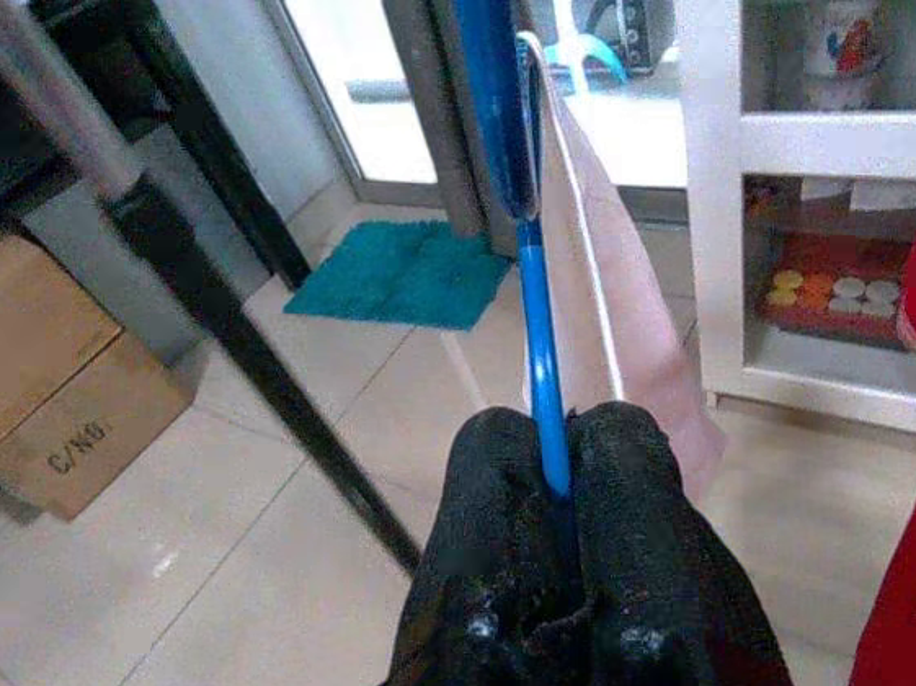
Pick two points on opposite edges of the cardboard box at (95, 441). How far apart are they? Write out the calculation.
Real span ≈ 19.7 cm
Opposite edges: (52, 396), (122, 469)
Span in pixels = sqrt((122 - 52)^2 + (469 - 396)^2) = 101 px
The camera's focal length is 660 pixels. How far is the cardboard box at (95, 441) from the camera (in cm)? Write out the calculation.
Depth = focal length * real span / span in pixels = 660 * 19.7 / 101 = 128.7 cm
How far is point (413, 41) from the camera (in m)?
1.032
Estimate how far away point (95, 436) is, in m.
1.271
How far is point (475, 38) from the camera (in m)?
0.069
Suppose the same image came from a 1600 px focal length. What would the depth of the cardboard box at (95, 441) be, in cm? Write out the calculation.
Depth = focal length * real span / span in pixels = 1600 * 19.7 / 101 = 312.1 cm
